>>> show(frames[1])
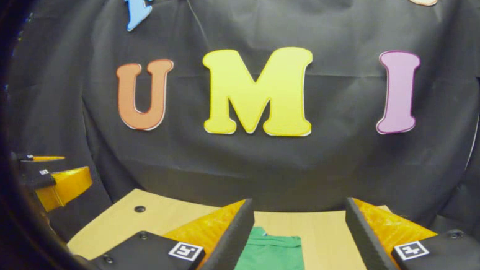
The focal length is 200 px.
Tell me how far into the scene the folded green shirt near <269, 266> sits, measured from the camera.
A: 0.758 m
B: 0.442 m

B: 0.442 m

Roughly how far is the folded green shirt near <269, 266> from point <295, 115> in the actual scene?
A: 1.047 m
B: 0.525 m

B: 0.525 m

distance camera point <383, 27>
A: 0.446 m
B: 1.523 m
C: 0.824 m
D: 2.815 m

A: 0.446 m

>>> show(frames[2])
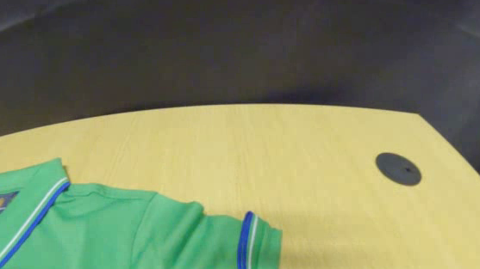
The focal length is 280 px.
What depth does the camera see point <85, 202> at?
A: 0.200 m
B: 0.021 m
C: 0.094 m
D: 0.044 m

A: 0.200 m

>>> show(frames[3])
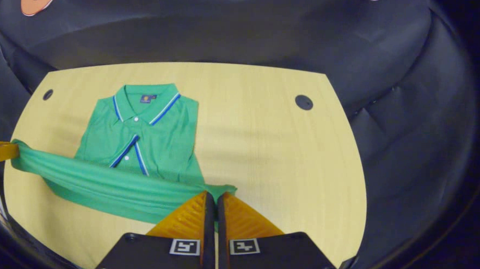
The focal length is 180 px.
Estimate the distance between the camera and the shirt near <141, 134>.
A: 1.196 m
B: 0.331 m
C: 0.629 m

B: 0.331 m

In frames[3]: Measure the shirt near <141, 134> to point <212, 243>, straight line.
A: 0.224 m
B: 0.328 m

B: 0.328 m

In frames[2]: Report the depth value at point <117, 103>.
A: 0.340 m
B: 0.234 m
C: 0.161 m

A: 0.340 m

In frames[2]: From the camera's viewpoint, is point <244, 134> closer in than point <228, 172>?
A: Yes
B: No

B: No

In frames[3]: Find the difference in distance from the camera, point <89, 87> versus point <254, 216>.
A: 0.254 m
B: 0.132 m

A: 0.254 m

